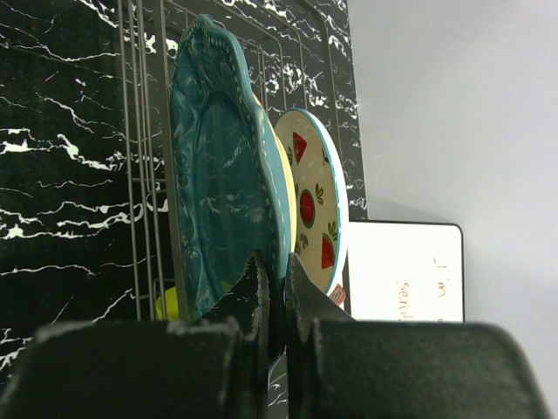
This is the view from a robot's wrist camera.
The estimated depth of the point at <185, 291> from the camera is 20.7 cm.
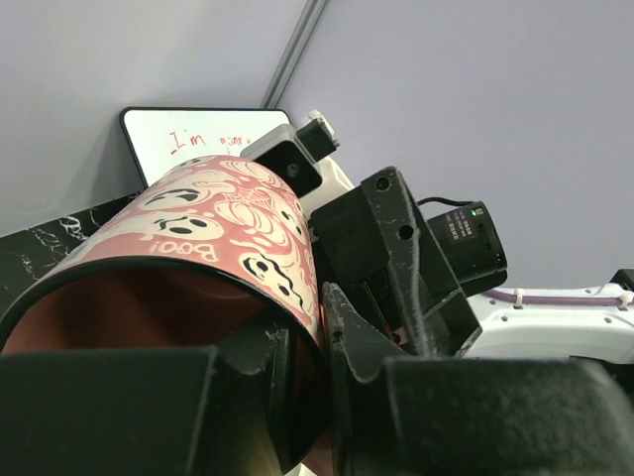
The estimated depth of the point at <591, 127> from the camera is 64.6 cm.
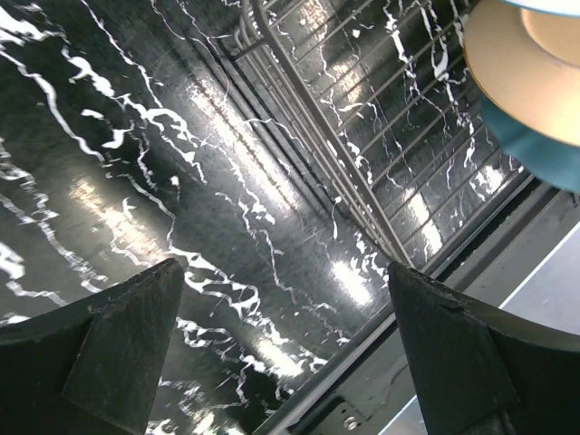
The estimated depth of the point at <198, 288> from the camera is 29.9 cm.
